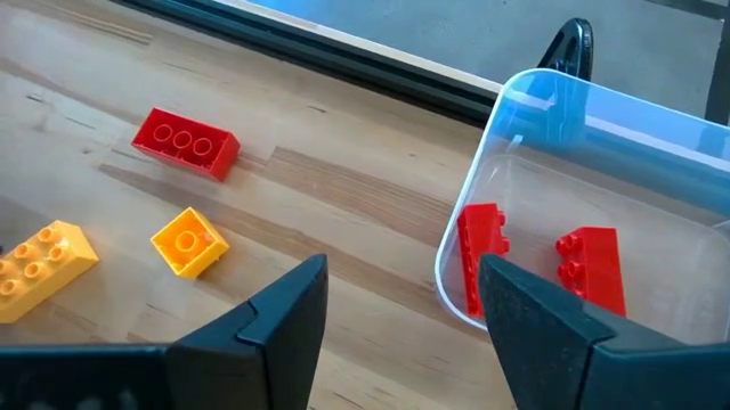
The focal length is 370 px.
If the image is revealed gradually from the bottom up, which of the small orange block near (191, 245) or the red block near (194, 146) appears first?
the small orange block

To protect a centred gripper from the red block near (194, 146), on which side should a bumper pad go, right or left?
left

